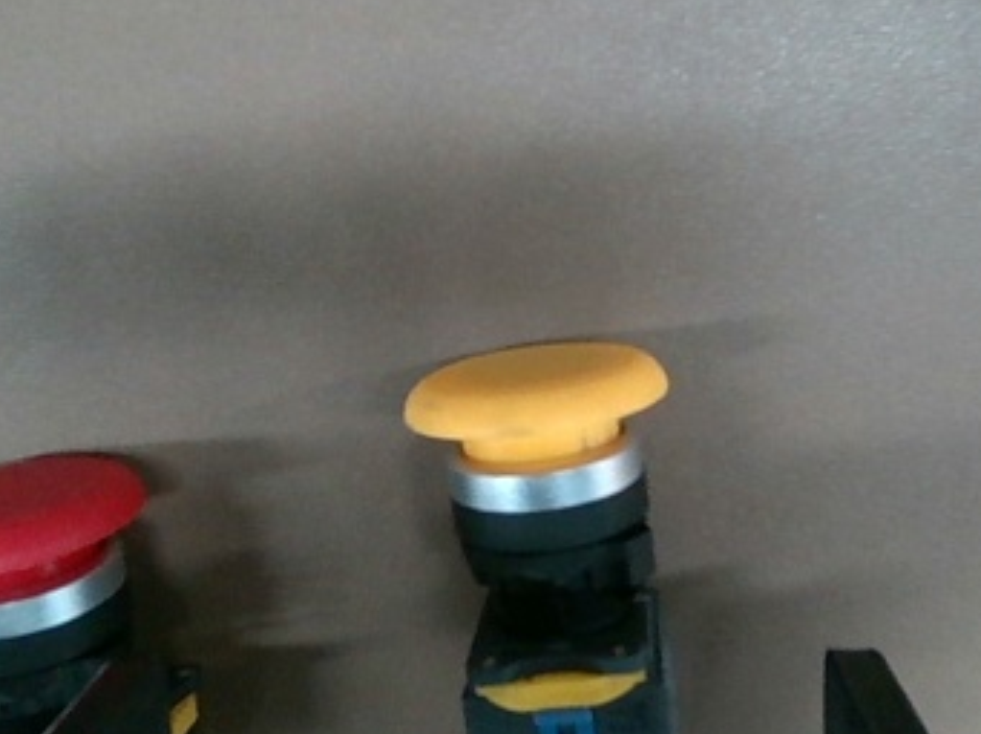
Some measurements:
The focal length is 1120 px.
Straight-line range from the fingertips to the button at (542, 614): one centimetre.
